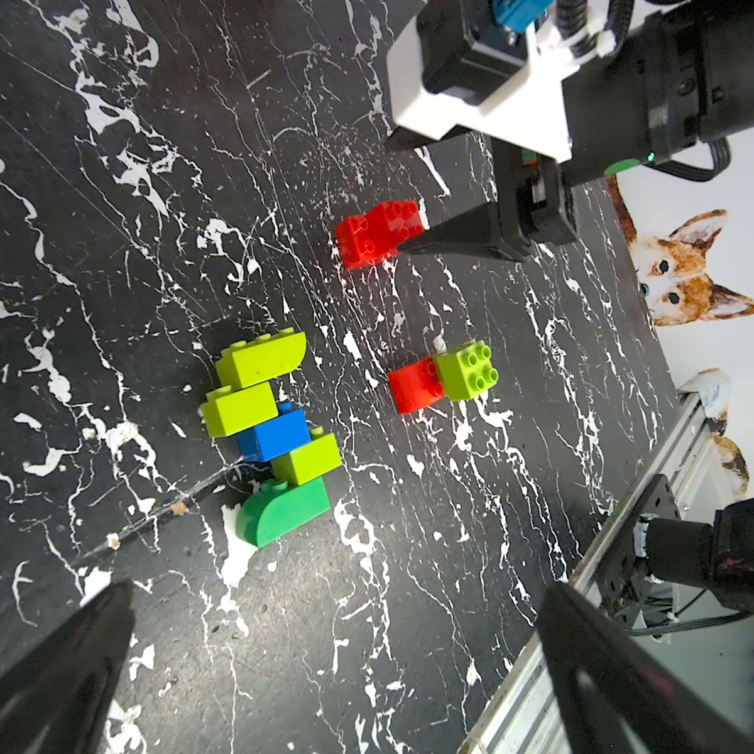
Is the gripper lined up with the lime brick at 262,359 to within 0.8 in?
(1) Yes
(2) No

(2)

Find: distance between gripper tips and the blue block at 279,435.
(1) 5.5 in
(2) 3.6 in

(1)

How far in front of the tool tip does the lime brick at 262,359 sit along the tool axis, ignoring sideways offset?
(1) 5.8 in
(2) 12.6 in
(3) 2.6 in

(1)

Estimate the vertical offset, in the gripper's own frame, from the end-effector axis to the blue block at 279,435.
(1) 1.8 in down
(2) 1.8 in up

(1)

